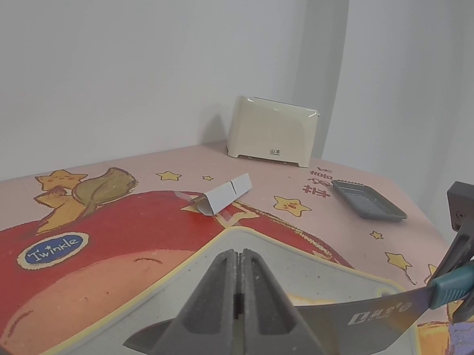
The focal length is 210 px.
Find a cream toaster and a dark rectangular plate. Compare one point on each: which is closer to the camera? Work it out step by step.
Cream toaster: pixel (273, 130), depth ≈ 53.8 cm
Dark rectangular plate: pixel (368, 200), depth ≈ 39.2 cm
Depths: 39.2 < 53.8
Closer to the camera: dark rectangular plate
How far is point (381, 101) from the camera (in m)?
1.117
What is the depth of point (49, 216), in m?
0.169
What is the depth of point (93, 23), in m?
0.256
